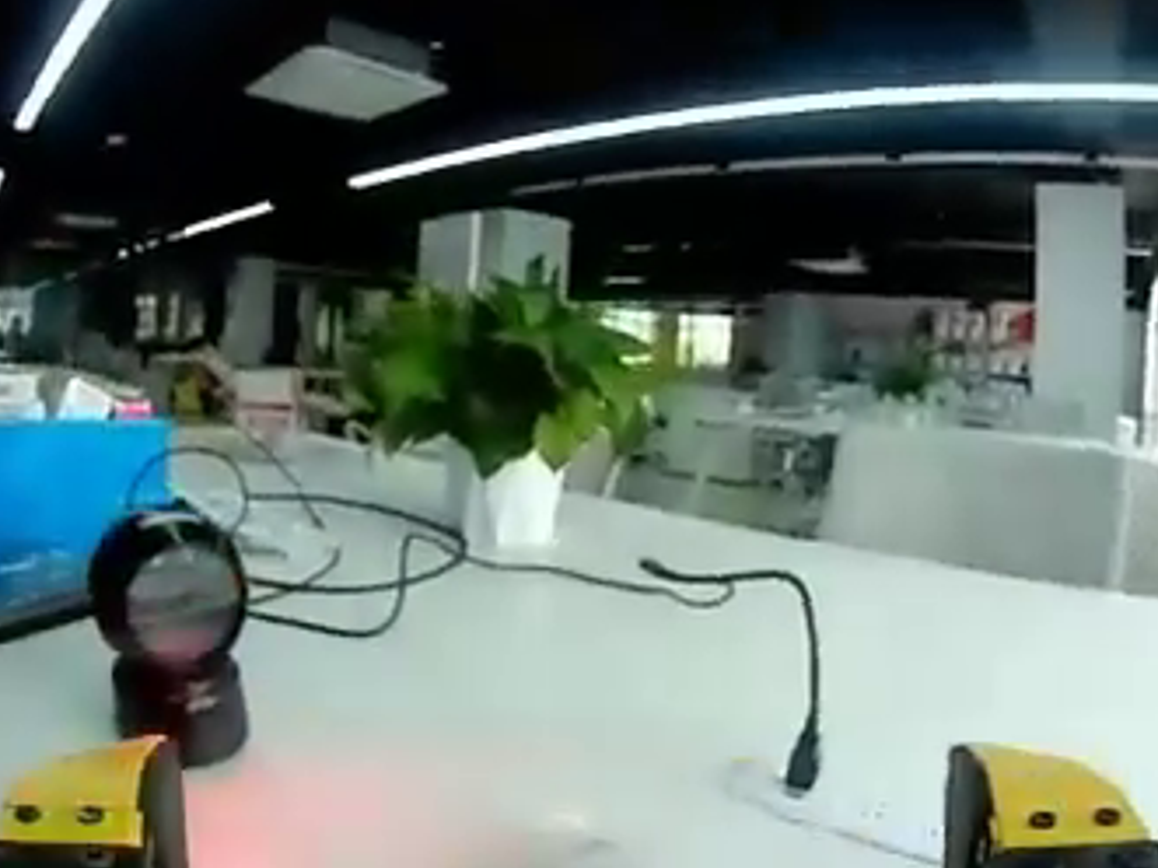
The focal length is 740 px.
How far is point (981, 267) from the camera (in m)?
5.09
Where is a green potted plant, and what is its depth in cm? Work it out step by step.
Pixel: (495, 390)
Edges: (390, 312), (571, 455)
Size in pixels = sqrt((571 - 390)**2 + (455 - 312)**2) = 231 px
Actual size ~ 25.1 cm
Depth = focal length * actual size / size in pixels = 740 * 25.1 / 231 = 80.4 cm
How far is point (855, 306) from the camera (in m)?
5.51
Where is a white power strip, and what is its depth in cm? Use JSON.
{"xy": [848, 813], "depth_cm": 33.3}
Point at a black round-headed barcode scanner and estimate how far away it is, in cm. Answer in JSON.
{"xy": [169, 624], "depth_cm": 32.3}
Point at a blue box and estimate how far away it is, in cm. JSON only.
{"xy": [54, 505], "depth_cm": 53.9}
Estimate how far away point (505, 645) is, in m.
0.56
